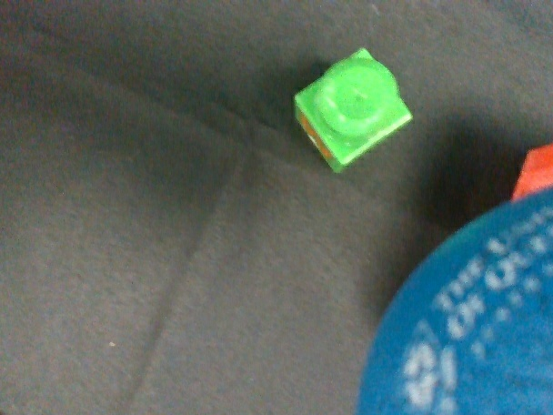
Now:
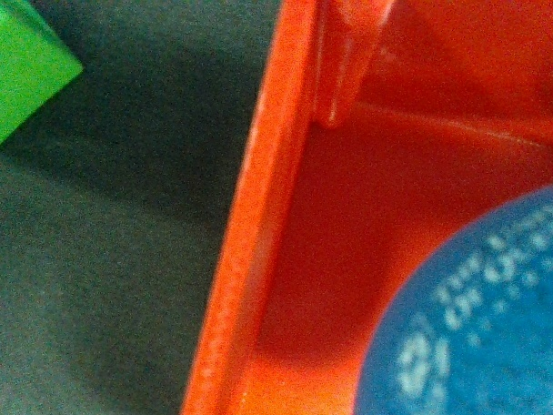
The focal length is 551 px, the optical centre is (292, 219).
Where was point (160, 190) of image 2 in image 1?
[431, 207]
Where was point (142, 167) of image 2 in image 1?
[422, 192]
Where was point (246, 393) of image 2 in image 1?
hidden
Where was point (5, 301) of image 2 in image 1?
[334, 263]
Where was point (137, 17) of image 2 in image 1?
[429, 103]
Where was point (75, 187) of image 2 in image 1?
[381, 200]
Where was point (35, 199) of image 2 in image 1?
[357, 205]
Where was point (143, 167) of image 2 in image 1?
[423, 192]
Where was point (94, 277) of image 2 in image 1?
[387, 254]
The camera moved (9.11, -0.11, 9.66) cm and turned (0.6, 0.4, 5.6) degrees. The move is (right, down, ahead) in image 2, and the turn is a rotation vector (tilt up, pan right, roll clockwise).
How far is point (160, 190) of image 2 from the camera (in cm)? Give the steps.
In image 1: (431, 207)
Lens distortion: small
With the camera's turn undone = (431, 207) rotated by (-0.6, -0.4, -5.6) degrees = (425, 199)
Shift in x = 425 - 160 = 265 px
Pixels from centre = 425 - 292 = 133 px
Depth = (focal length * move right - pixels from centre * move ahead) / shift = (551 * 9.11 - 133 * 9.66) / 265 = (5019.61 - 1284.78) / 265 = 3734.83 / 265 = 14.1 cm
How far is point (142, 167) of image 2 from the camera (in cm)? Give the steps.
In image 1: (422, 192)
Lens distortion: small
With the camera's turn undone = (422, 192) rotated by (-0.6, -0.4, -5.6) degrees = (415, 185)
Shift in x = 415 - 142 = 273 px
Pixels from centre = 415 - 292 = 123 px
Depth = (focal length * move right - pixels from centre * move ahead) / shift = (551 * 9.11 - 123 * 9.66) / 273 = (5019.61 - 1188.18) / 273 = 3831.43 / 273 = 14.0 cm
